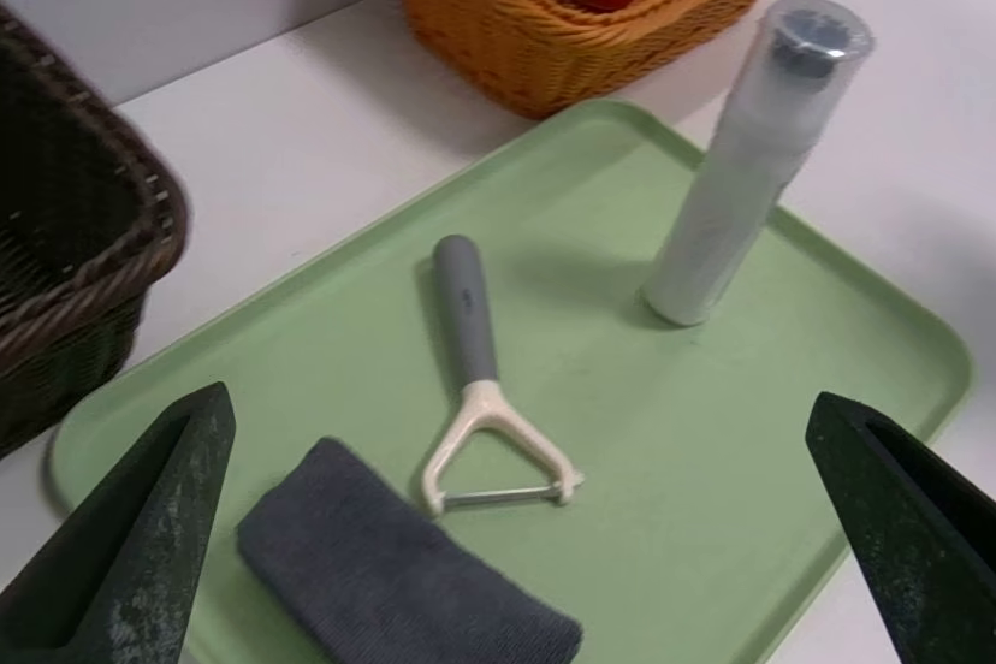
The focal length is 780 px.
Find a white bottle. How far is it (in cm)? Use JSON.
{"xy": [814, 42], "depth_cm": 27.3}
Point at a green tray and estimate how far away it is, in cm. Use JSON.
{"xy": [686, 556], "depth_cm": 33.2}
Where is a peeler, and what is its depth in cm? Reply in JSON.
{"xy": [484, 411], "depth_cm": 34.3}
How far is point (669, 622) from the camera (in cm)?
31.6
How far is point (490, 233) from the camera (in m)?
0.415
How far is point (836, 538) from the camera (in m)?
0.343
